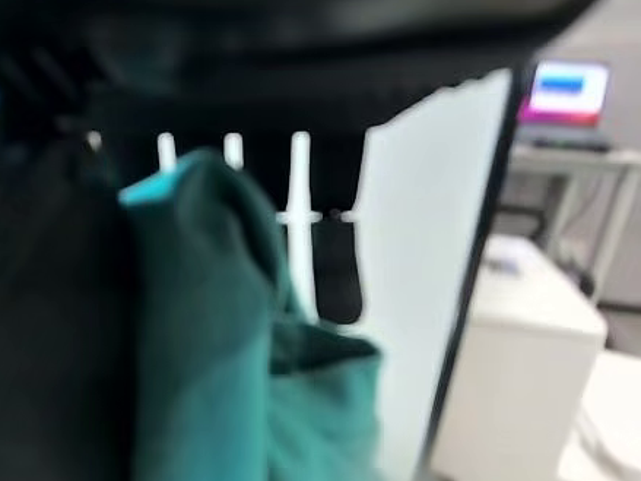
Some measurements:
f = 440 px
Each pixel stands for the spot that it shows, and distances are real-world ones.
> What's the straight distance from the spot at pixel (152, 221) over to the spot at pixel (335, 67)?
About 1.6 inches, straight-line.
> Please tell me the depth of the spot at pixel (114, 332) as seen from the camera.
2.9 inches from the camera.
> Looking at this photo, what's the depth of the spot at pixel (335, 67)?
Roughly 2.4 inches.
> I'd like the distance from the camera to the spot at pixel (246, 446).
Roughly 3.1 inches.
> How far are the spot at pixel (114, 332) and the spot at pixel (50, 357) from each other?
Just about 0.5 inches.
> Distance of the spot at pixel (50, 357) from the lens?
Roughly 2.4 inches.
